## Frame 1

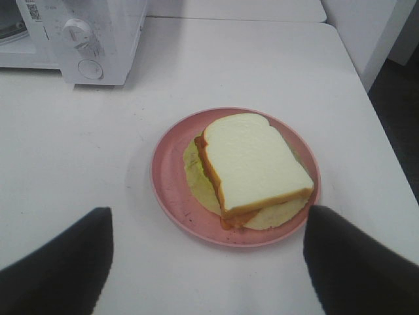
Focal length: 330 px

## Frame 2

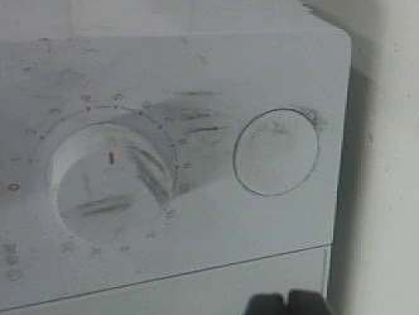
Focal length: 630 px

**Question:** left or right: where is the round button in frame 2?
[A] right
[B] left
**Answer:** A

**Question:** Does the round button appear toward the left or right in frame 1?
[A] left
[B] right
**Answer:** A

